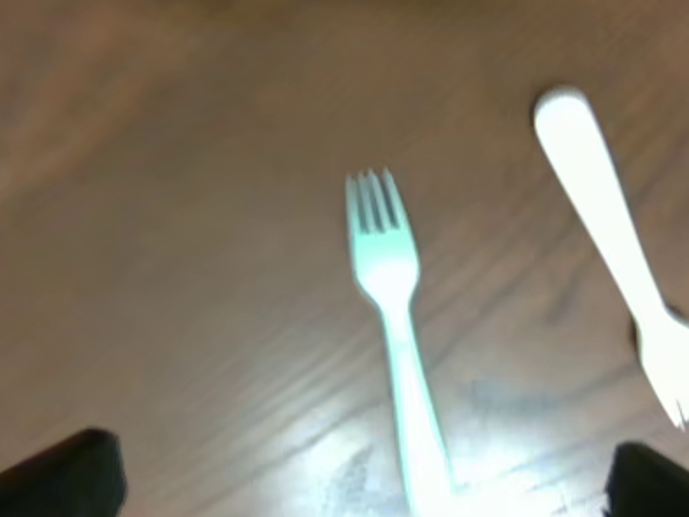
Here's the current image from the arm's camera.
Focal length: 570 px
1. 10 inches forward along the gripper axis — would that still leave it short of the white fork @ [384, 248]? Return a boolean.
False
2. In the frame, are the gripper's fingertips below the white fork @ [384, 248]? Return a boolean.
True.
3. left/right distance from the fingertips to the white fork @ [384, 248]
0.4 inches right.
